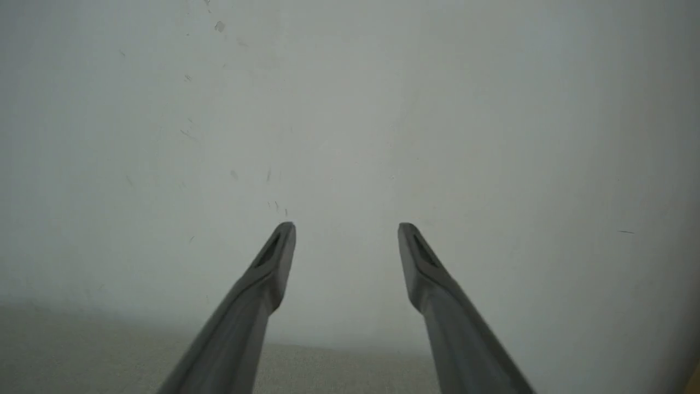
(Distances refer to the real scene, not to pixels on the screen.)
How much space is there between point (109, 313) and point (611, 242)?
3.349 feet

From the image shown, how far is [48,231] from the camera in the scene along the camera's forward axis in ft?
1.689

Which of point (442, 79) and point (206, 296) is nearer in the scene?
point (442, 79)

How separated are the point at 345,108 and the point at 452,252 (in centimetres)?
32.5

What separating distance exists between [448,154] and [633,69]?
33.5cm

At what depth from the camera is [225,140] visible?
45.6 centimetres

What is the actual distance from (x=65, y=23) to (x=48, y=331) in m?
0.499

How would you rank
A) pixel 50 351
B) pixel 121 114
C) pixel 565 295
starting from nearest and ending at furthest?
1. pixel 50 351
2. pixel 121 114
3. pixel 565 295

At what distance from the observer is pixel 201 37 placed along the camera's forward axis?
42.5 cm

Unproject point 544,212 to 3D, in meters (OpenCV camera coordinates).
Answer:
(0.360, 0.029, 0.486)

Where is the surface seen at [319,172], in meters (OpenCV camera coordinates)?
(-0.048, -0.043, 0.470)

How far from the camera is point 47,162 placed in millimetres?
477

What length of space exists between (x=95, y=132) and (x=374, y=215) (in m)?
0.512

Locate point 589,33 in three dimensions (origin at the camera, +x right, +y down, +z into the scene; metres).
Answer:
(0.390, -0.263, 0.413)

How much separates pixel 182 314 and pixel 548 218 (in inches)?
29.09

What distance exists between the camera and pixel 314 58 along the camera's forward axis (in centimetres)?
43.2

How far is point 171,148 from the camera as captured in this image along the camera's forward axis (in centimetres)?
46.1

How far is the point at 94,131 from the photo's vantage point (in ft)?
1.507

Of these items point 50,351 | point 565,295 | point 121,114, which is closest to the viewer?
point 50,351

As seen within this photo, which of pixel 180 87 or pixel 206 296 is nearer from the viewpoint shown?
pixel 180 87

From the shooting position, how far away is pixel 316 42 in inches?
16.81

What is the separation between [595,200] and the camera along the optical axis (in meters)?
0.481

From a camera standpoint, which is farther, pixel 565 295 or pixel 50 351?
pixel 565 295
